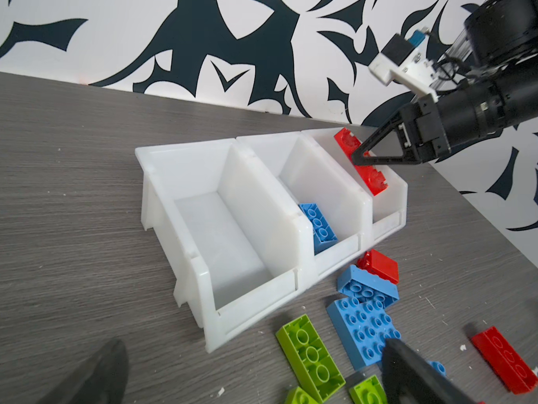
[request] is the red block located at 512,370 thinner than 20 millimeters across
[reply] No
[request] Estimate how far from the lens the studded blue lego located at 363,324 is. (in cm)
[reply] Approximately 28.9 centimeters.
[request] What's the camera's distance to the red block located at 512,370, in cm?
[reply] Depth: 31.1 centimeters.
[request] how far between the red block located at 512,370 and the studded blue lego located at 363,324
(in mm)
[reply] Looks like 197 millimeters.
